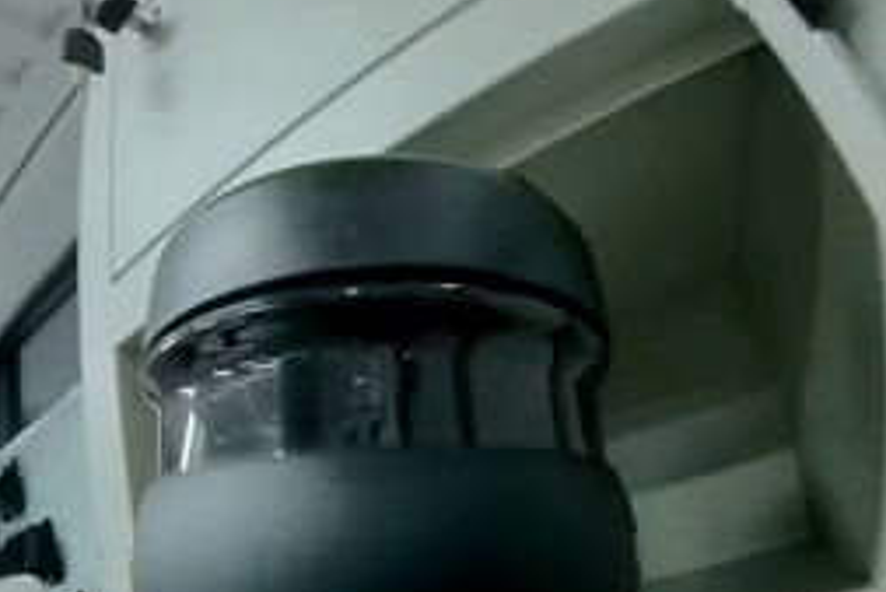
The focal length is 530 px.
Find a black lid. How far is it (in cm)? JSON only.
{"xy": [341, 218], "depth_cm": 8.4}
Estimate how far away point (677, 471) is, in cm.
45.3
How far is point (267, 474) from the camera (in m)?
0.08
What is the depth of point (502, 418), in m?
0.09
